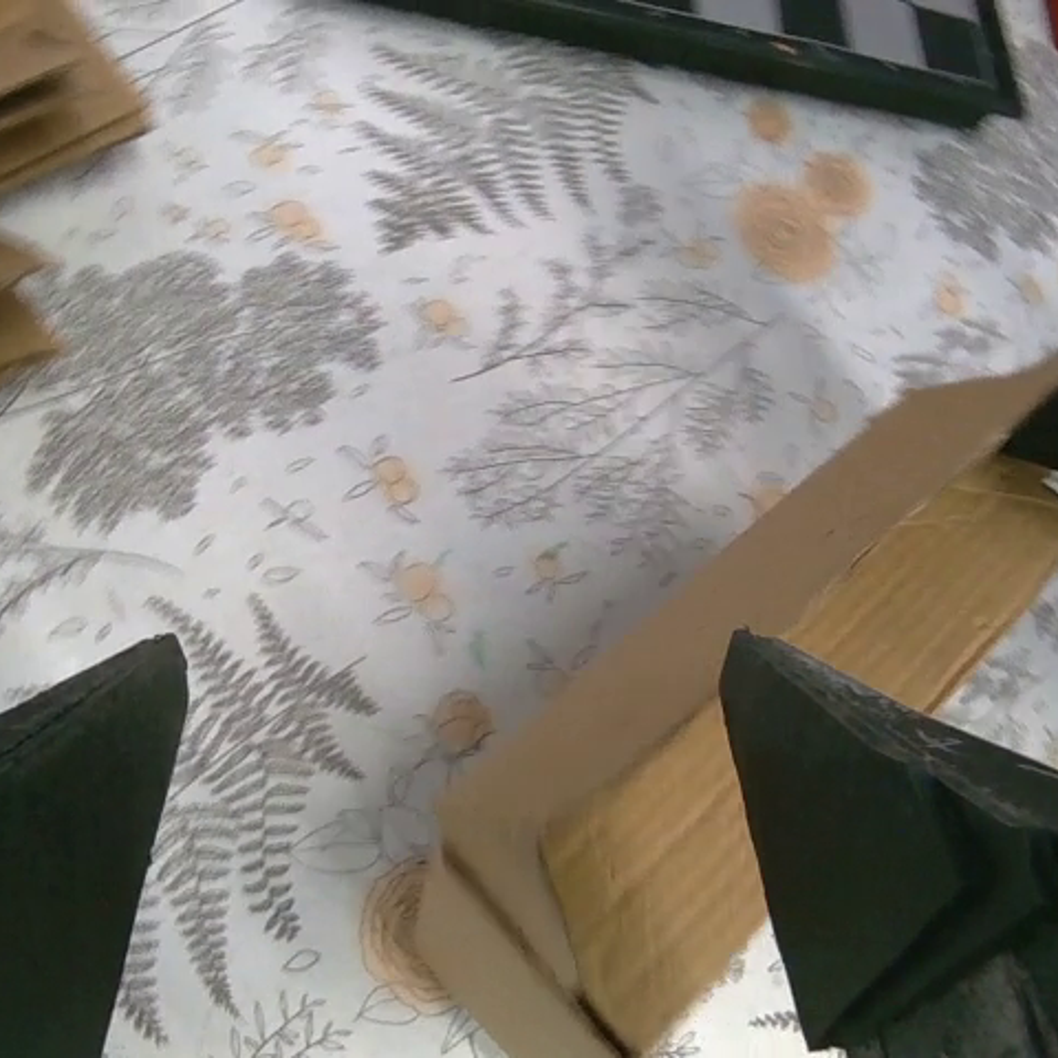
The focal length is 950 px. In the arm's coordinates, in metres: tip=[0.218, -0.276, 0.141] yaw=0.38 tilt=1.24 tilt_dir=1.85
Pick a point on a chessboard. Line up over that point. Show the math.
Chessboard: pixel (909, 56)
Going straight down, the gripper lands at: (333, 761)
Offset right in the image ≈ 0.225 m
Offset up in the image ≈ 0.298 m
Image right, in the arm's axes = (cos(yaw), sin(yaw)) = (cos(0.38), sin(0.38)) = (0.929, 0.371)
Image up, in the arm's axes = (-sin(yaw), cos(yaw)) = (-0.371, 0.929)
Move = offset right × image right + offset up × image up = 0.225 × (0.929, 0.371) + 0.298 × (-0.371, 0.929) = (0.098, 0.360) m
Goal = tip + move = (0.218, -0.276) + (0.098, 0.360) = (0.316, 0.084) m
Distance to move = √(0.098² + 0.360²) = 0.373 m
Lined up before moving (within 0.02 m)? 0.373 ≥ 0.02, so no
